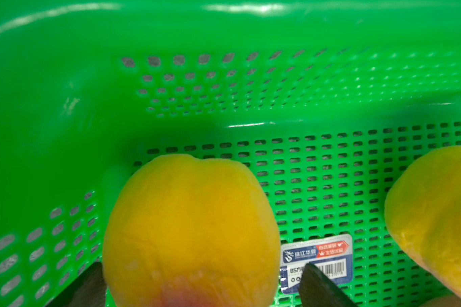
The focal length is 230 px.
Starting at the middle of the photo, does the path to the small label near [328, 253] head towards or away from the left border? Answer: away from
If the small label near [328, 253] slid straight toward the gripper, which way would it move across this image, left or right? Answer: left
